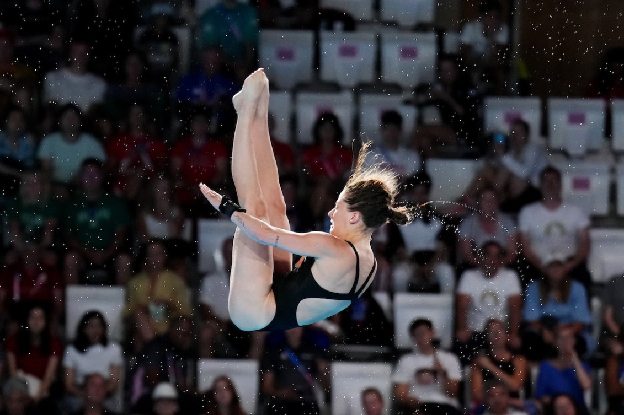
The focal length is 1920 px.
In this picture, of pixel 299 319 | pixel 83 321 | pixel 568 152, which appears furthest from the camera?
pixel 568 152

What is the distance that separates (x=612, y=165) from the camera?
16672 mm

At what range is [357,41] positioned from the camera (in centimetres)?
1767

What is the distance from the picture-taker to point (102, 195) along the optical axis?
1545cm

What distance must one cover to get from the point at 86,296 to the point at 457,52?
517cm

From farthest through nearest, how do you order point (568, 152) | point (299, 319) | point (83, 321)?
point (568, 152)
point (83, 321)
point (299, 319)

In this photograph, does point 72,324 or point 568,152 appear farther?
point 568,152

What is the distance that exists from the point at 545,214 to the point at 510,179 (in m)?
0.63

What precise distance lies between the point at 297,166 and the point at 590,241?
261 cm

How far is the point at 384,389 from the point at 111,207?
303 cm

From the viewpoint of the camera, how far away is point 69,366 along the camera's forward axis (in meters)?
13.9

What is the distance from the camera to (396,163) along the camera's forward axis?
16.1m

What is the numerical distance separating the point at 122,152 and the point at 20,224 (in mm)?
1188

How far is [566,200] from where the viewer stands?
1647cm

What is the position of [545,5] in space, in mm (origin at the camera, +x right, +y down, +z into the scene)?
(2390, -2069, 19625)

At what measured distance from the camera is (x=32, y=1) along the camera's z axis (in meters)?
17.8

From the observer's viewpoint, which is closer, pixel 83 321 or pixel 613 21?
pixel 83 321

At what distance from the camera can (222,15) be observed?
1752 cm

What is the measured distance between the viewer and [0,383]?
13.6 metres

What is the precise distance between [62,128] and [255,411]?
3741mm

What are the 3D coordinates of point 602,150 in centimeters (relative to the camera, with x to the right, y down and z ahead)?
(261, -52, 1730)

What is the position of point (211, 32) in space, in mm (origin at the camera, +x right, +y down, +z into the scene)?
(-918, -1604, 17562)
